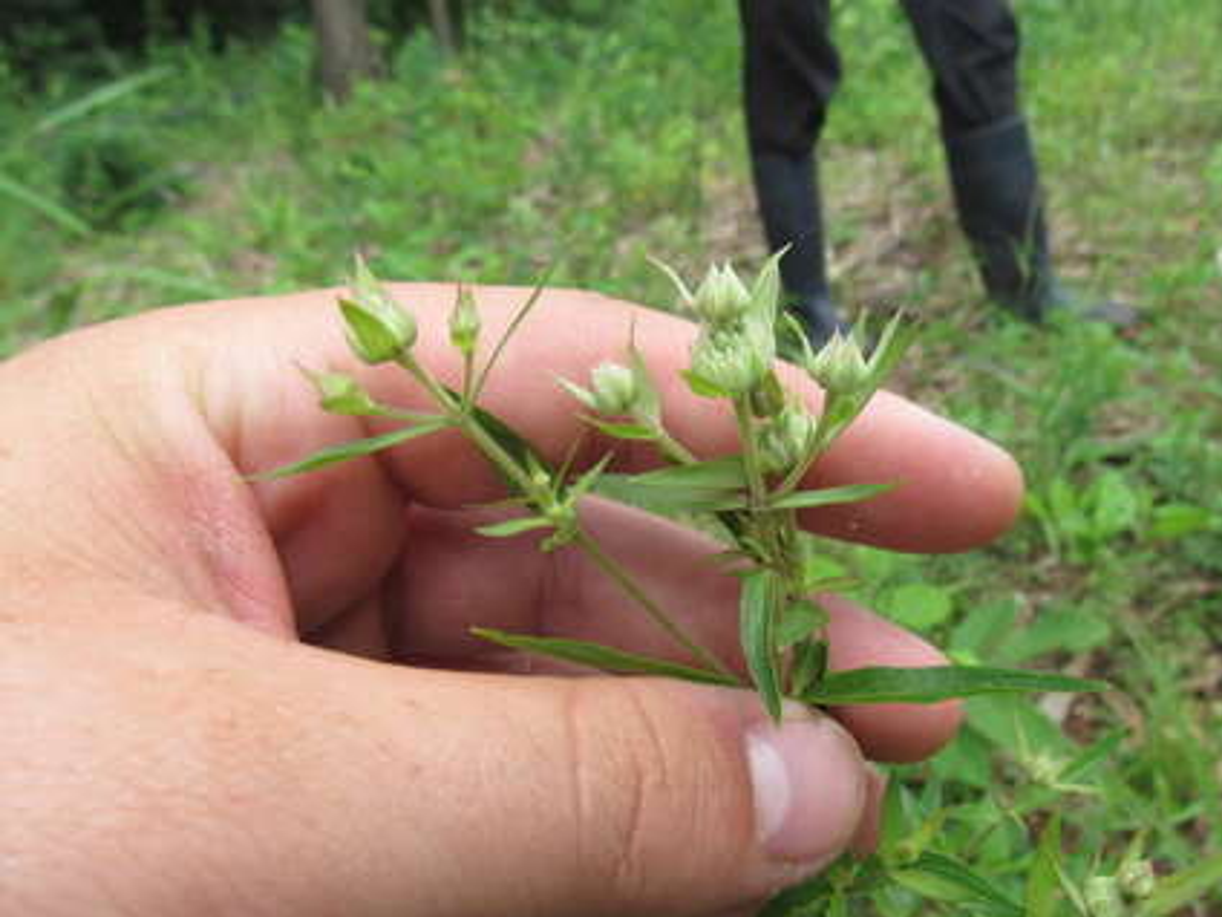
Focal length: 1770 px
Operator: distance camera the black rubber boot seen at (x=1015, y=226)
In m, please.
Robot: 2.602 m.
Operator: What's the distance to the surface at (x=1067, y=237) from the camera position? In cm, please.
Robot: 289.7 cm.
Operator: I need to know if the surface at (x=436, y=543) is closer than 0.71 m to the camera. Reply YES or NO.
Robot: NO.
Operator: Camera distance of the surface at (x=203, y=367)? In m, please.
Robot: 1.251 m.
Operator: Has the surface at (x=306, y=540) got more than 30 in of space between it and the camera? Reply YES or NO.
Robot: YES.
